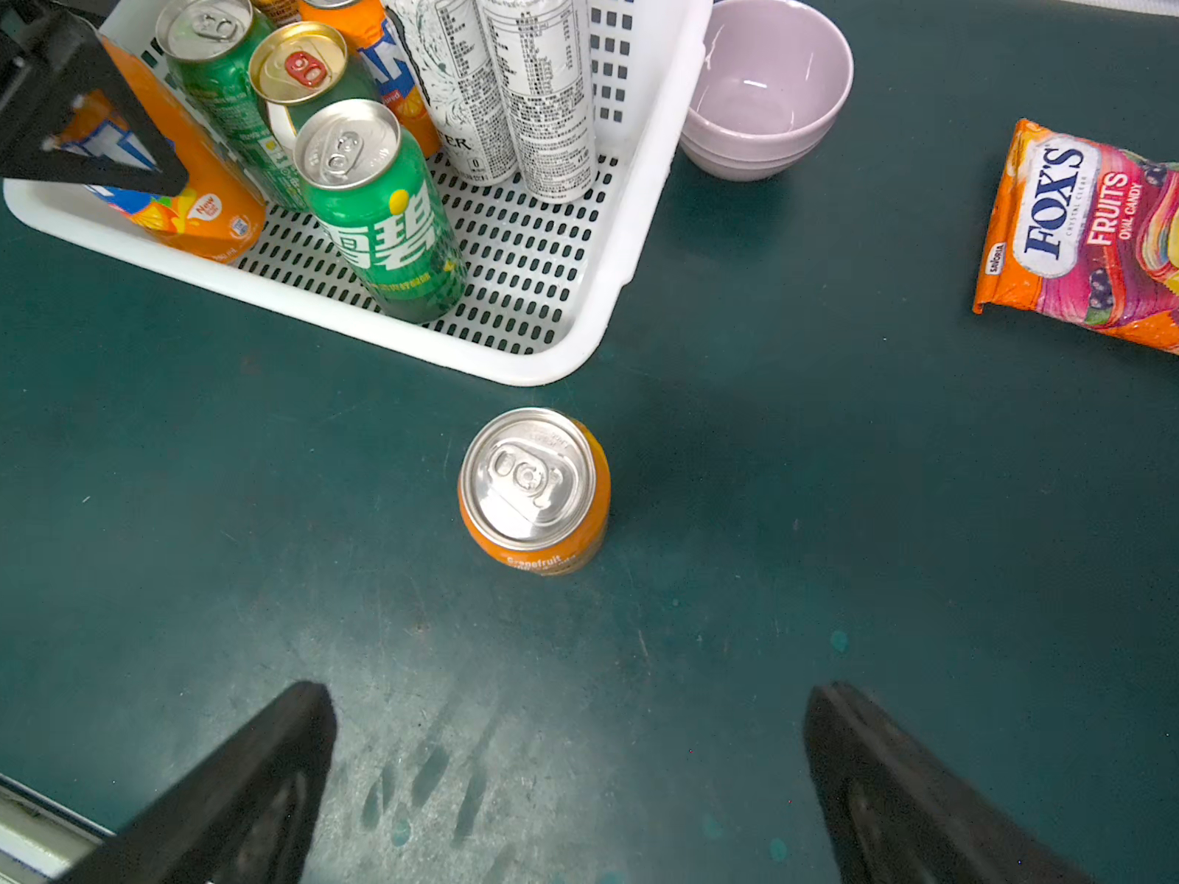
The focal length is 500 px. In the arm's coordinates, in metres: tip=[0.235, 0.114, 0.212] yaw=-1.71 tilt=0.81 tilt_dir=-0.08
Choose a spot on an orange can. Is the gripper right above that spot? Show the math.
Orange can: pixel (530, 489)
Spot straight below the gripper: (581, 655)
Gap right in the picture: about -0.018 m
Gap up in the picture: about 0.063 m
Picture right, in the arm's axes = (cos(yaw), sin(yaw)) = (cos(-1.71), sin(-1.71)) = (-0.139, -0.990)
Picture up, in the arm's axes = (-sin(yaw), cos(yaw)) = (0.990, -0.139)
Move = gap right * picture right + gap up * picture up = -0.018 * (-0.139, -0.990) + 0.063 * (0.990, -0.139) = (0.065, 0.009) m
Target = tip + move = (0.235, 0.114) + (0.065, 0.009) = (0.300, 0.123) m
Distance to move = sqrt(0.065^2 + 0.009^2) = 0.066 m
Lined up (within 0.02 m)? 0.066 >= 0.02, so no
